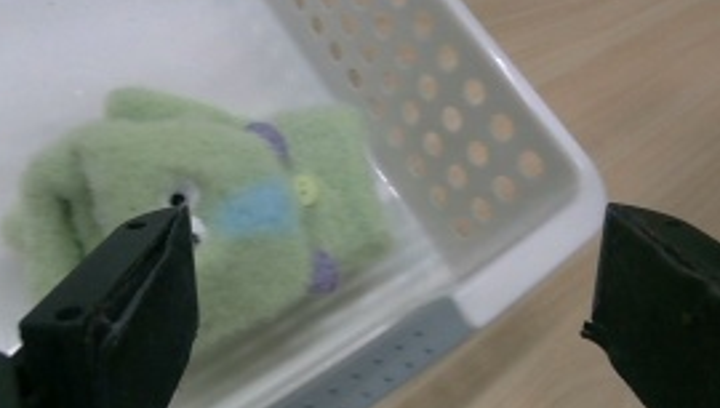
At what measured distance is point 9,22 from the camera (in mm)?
228

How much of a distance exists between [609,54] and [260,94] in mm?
205

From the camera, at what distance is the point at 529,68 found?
304mm

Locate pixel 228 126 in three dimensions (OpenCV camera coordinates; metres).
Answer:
(-0.041, -0.024, 0.178)

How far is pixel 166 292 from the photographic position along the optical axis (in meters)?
0.080

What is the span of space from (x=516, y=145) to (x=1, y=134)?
0.599ft

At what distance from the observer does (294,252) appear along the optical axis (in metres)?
0.176

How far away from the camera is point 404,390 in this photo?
0.208 meters

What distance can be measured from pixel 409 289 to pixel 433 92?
7.6cm

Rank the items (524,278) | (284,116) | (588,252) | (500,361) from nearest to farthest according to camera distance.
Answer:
(524,278), (284,116), (500,361), (588,252)

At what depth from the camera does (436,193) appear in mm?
225

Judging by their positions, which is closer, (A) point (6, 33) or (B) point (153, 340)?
(B) point (153, 340)

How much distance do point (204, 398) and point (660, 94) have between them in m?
0.288

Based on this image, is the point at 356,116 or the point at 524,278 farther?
the point at 356,116

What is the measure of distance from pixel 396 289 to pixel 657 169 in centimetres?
16.4

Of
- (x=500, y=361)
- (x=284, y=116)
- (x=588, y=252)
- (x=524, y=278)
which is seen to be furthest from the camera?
(x=588, y=252)

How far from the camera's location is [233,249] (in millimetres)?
163

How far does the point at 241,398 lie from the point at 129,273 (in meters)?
0.133

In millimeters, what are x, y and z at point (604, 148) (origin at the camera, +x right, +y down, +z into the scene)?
(123, -28, 293)

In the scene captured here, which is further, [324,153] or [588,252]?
[588,252]

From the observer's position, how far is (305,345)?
205 millimetres

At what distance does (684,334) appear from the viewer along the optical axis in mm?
76

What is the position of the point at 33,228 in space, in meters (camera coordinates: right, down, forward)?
(-0.088, 0.006, 0.153)
